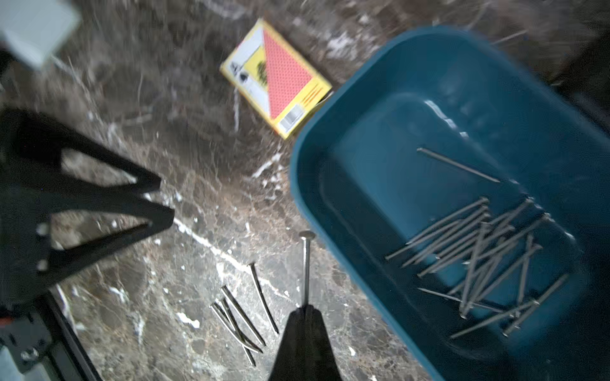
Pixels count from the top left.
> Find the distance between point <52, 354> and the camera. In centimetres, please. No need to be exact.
28
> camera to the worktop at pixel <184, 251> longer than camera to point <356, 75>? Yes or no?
yes
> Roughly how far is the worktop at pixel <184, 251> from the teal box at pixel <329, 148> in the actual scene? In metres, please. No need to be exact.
0.20
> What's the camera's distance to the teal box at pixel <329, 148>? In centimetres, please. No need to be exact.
21
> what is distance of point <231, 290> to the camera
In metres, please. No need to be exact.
0.23
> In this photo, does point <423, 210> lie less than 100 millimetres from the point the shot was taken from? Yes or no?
no
